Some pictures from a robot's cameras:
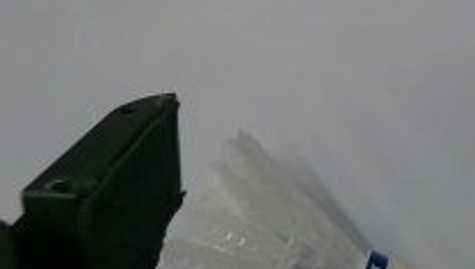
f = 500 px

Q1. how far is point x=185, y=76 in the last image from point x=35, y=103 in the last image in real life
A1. 0.085 m

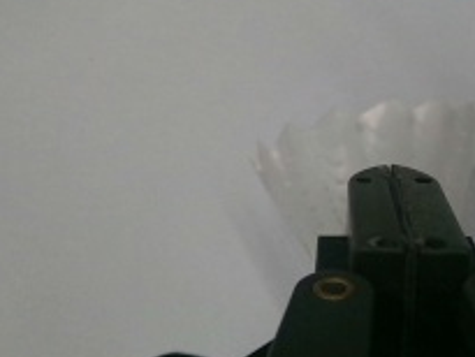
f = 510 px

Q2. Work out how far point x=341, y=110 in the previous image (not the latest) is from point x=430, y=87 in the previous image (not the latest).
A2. 0.041 m

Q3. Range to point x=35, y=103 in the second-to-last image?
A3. 0.285 m

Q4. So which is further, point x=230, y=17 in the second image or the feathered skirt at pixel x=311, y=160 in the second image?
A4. point x=230, y=17 in the second image

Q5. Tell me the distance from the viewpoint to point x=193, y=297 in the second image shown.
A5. 0.163 m

